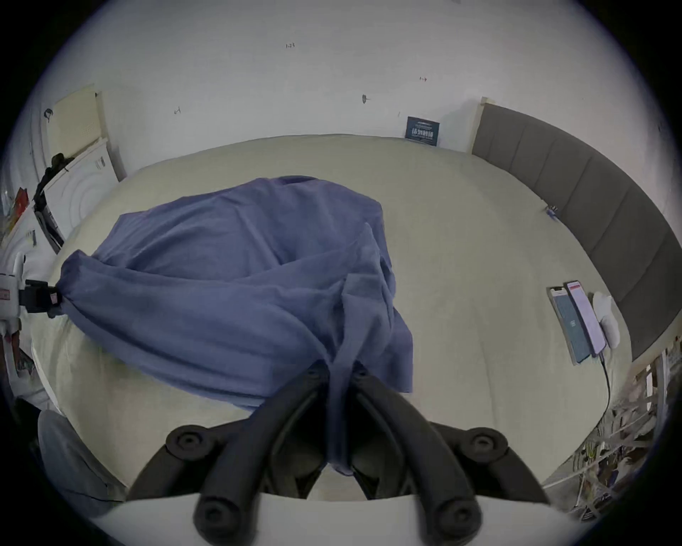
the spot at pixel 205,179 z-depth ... 42.8 cm
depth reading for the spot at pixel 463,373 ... 15.6 cm
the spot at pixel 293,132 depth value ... 81.5 cm
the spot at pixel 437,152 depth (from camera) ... 66.7 cm
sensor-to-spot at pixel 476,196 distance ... 38.9 cm
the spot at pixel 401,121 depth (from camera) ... 78.1 cm
